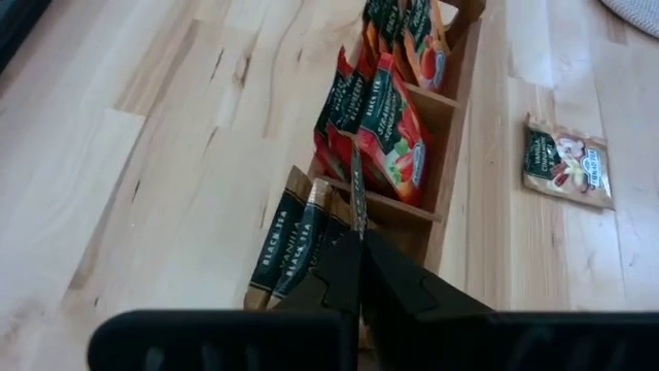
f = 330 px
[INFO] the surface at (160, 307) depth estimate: 0.184 meters.
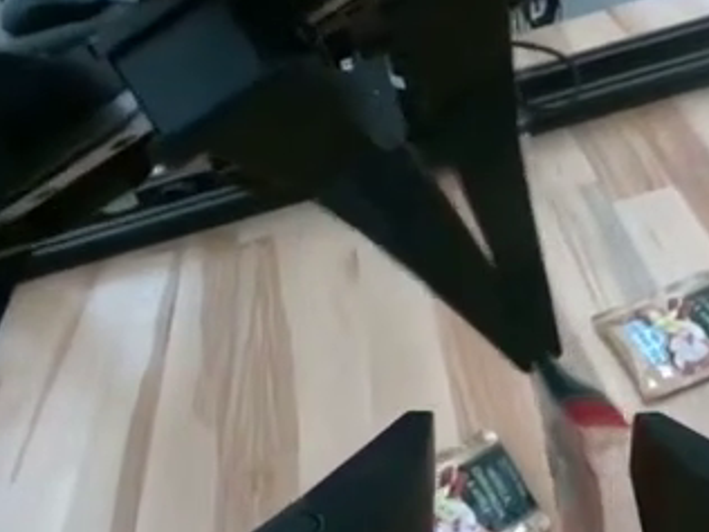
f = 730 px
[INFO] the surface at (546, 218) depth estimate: 0.479 meters.
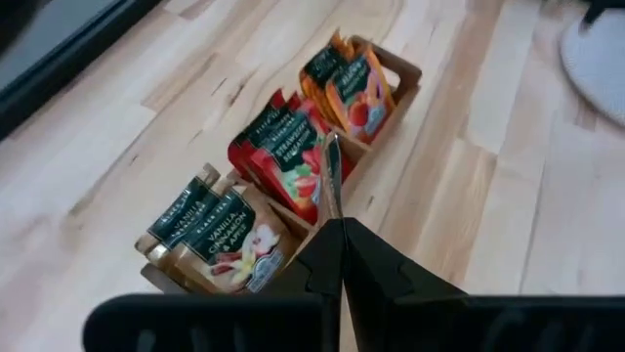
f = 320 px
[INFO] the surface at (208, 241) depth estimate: 0.188 meters.
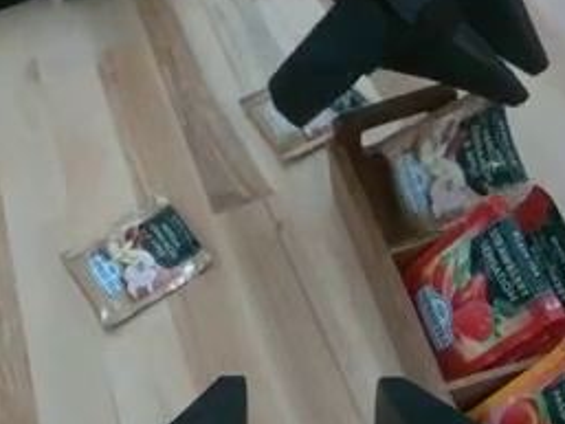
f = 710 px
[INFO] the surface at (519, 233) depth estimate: 0.331 meters.
